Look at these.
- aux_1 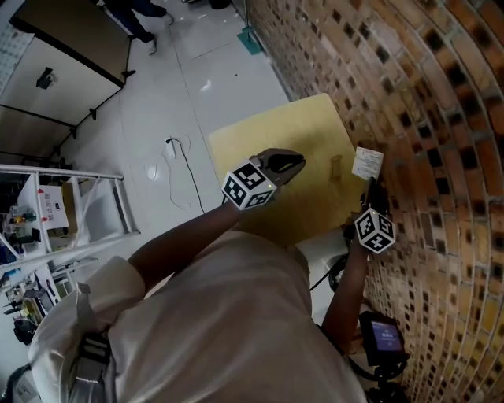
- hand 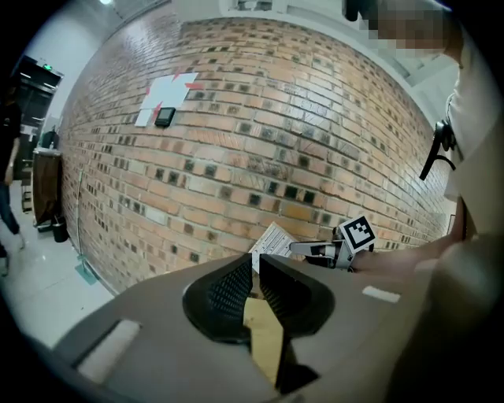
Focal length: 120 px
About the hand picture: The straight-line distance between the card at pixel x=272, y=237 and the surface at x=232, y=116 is 45.2 cm.
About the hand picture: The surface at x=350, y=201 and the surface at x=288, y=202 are 28.9 cm apart.
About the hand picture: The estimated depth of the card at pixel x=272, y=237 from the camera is 31.1 cm.
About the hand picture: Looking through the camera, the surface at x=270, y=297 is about 8.6 cm away.
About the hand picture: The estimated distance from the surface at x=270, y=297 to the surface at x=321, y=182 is 44.0 cm.
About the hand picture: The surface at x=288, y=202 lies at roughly 42.4 cm from the camera.
